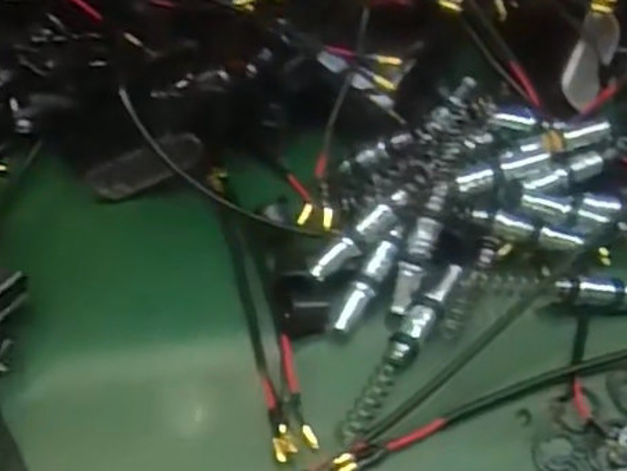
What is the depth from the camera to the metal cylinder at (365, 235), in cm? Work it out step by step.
Edge pixels: (312, 276), (408, 193)
Physical span parallel to the image plane ≈ 5.1 cm
Span in pixels = sqrt((408 - 312)^2 + (276 - 193)^2) = 127 px
Focal length ≈ 850 px
Depth = focal length * physical span / span in pixels = 850 * 5.1 / 127 = 34.1 cm
